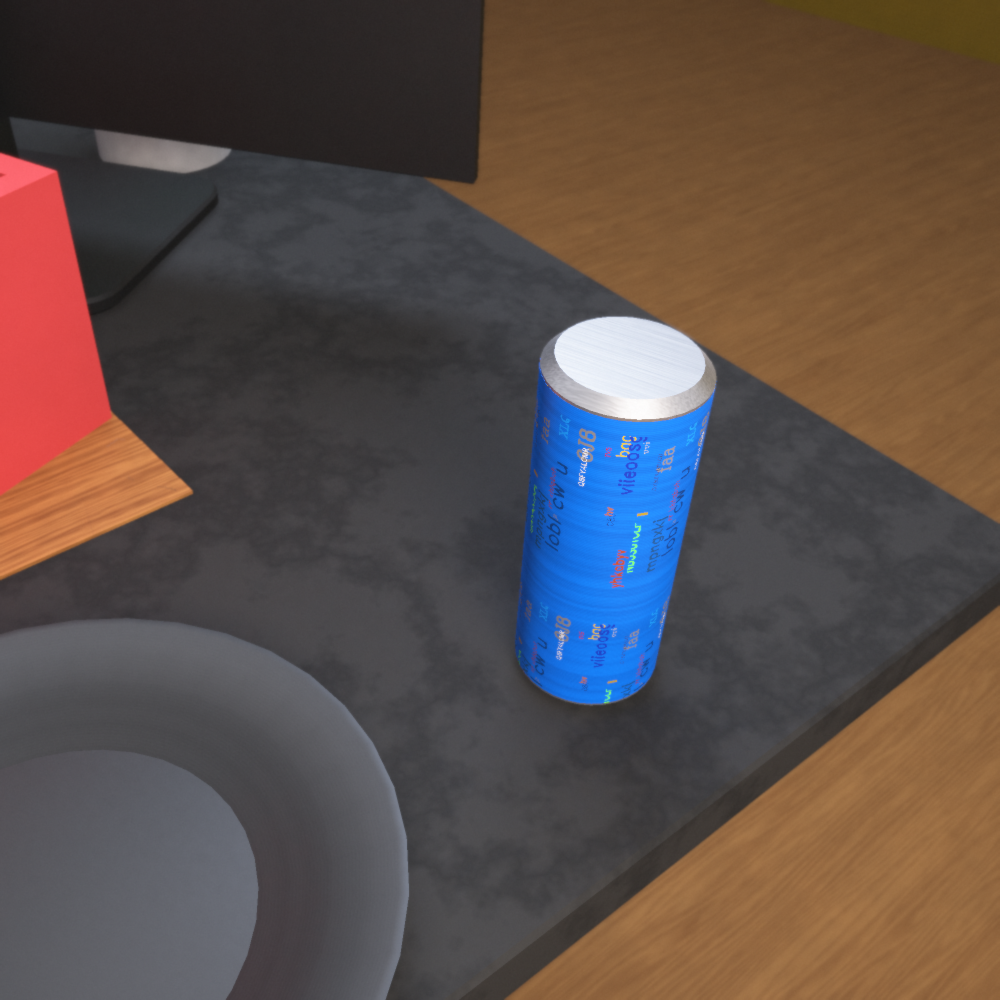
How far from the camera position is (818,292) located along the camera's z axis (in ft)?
6.840

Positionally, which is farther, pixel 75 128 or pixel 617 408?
pixel 75 128

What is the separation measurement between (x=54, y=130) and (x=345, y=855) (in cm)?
62.5

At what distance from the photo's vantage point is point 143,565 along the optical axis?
0.433m

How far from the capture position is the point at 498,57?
3027 mm

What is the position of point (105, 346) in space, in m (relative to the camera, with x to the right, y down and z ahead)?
(-0.202, -0.079, 0.552)

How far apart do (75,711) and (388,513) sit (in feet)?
0.501

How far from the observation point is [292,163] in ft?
2.409

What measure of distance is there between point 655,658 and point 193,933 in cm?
17.9

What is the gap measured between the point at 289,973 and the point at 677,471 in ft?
0.593

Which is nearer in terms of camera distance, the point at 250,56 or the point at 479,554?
the point at 479,554

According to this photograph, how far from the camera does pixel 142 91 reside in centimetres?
56.6

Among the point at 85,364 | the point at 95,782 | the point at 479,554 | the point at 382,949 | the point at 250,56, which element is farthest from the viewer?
the point at 250,56

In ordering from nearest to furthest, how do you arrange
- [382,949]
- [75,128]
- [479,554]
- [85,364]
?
[382,949] < [479,554] < [85,364] < [75,128]

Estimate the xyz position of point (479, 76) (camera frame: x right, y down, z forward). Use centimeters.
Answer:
(-1.0, -20.6, 52.4)

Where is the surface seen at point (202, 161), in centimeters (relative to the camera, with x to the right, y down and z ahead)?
(-19.8, -22.5, 71.7)

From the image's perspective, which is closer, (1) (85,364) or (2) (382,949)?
(2) (382,949)

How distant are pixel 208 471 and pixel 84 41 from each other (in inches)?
9.86

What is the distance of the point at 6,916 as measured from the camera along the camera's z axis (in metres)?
0.315

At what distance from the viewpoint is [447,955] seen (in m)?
0.317

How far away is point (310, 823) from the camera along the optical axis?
1.099ft

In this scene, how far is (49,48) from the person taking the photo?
1.845 ft

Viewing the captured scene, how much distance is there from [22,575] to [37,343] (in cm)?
9.7
